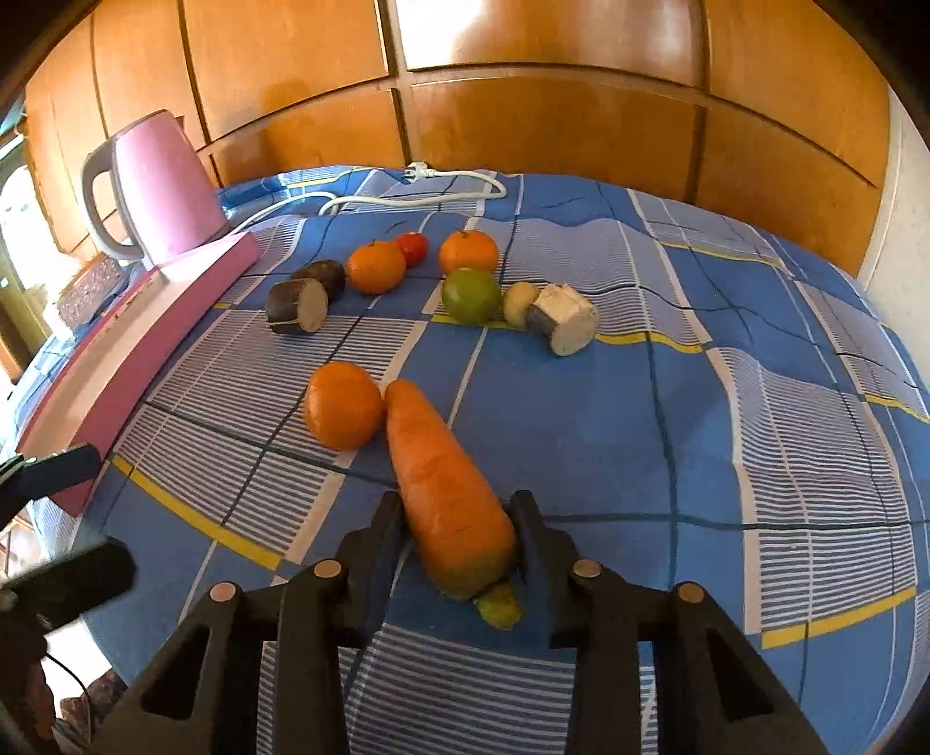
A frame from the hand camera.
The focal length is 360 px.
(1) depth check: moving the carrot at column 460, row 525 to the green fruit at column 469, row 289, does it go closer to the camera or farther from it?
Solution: Farther.
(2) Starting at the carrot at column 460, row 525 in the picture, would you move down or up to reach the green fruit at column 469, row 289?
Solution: Up.
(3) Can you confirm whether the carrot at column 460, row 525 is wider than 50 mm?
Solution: No.
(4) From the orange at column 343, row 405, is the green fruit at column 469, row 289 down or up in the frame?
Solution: Up.
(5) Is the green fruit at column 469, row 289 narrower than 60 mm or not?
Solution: Yes.
